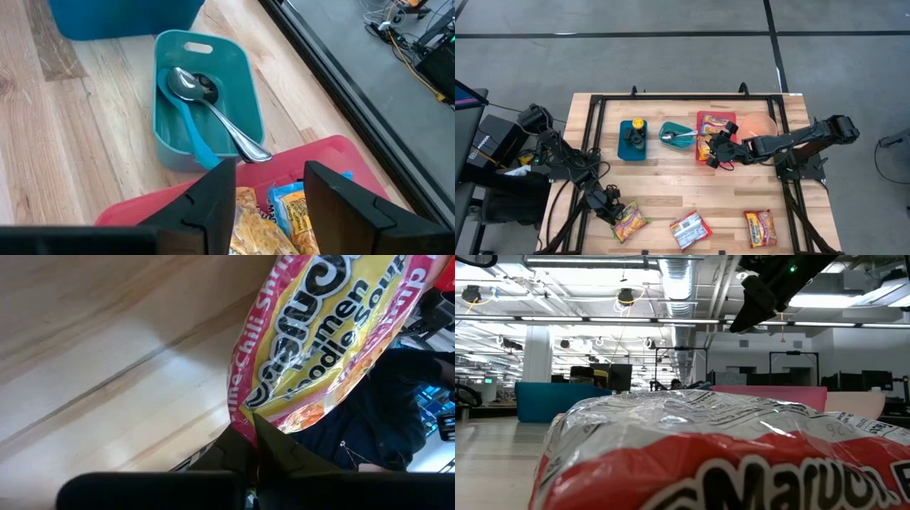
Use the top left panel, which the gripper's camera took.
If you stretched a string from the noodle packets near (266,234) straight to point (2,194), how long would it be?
~21.6 centimetres

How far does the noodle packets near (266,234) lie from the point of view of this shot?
~23.2 centimetres

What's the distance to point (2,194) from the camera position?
~23.6 centimetres

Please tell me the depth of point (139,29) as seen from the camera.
~36.6 centimetres

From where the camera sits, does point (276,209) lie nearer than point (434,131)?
yes

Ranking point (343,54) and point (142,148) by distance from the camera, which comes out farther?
point (343,54)

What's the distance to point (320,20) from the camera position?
~245.0 centimetres

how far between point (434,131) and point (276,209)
~236.7 centimetres

